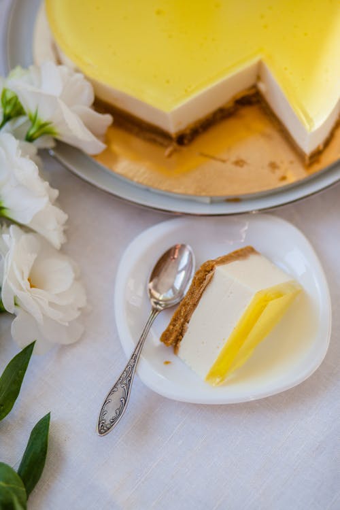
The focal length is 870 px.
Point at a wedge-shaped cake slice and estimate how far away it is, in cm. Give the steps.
Pixel: (228, 313)
Endpoints: (186, 363), (270, 262)
Apparent size = sqrt((270 - 186)**2 + (363 - 262)**2) = 131 px
True size ~ 8.2 cm
Distance = focal length * true size / apparent size = 870 * 8.2 / 131 = 54.5 cm
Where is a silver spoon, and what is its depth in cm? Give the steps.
Pixel: (160, 300)
Endpoints: (101, 434), (185, 244)
Apparent size = sqrt((185 - 101)**2 + (434 - 244)**2) = 208 px
True size ~ 13.8 cm
Distance = focal length * true size / apparent size = 870 * 13.8 / 208 = 57.7 cm
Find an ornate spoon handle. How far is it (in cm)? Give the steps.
Pixel: (123, 385)
Endpoints: (101, 434), (156, 308)
Apparent size = sqrt((156 - 101)**2 + (434 - 308)**2) = 137 px
True size ~ 8.6 cm
Distance = focal length * true size / apparent size = 870 * 8.6 / 137 = 54.6 cm
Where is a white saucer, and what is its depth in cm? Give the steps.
Pixel: (273, 351)
Endpoints: (116, 292), (328, 322)
Apparent size = sqrt((328 - 116)**2 + (322 - 292)**2) = 214 px
True size ~ 13.8 cm
Distance = focal length * true size / apparent size = 870 * 13.8 / 214 = 56.1 cm
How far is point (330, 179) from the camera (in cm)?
57.9
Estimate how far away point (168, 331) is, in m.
0.561
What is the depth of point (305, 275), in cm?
56.4
